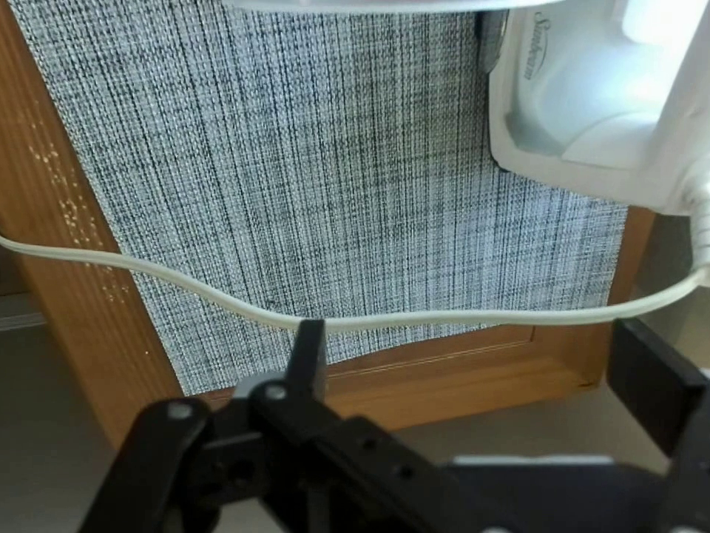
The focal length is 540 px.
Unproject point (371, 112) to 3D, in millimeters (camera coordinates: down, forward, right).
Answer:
(-85, 299, 9)

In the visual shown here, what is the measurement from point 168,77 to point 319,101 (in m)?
0.07

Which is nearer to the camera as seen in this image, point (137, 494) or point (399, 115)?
point (137, 494)

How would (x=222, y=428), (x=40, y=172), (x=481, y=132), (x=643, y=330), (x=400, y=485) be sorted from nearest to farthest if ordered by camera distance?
(x=400, y=485), (x=222, y=428), (x=643, y=330), (x=40, y=172), (x=481, y=132)

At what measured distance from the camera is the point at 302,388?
0.12 metres

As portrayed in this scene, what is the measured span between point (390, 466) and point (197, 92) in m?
0.24

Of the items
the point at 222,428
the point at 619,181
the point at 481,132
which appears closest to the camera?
the point at 222,428

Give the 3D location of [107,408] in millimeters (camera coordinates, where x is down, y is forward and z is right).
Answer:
(99, 384, -173)

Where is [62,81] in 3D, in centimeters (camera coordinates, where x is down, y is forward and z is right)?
(-8.6, 25.7, -13.6)

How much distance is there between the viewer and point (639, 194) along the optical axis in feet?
0.76

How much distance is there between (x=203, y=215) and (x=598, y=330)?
1.067ft

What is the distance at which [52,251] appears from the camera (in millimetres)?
295

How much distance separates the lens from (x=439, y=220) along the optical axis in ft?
1.15

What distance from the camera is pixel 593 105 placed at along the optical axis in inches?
10.20

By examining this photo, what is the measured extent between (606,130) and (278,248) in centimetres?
19.3

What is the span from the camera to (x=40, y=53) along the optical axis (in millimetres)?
248

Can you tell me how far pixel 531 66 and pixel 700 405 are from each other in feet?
0.71

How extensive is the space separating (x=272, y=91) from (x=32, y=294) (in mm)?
186

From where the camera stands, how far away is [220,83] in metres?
0.27

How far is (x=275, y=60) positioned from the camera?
0.27 m

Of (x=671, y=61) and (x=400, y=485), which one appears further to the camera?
(x=671, y=61)

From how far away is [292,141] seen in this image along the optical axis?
11.78 inches

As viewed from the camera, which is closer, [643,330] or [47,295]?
[643,330]
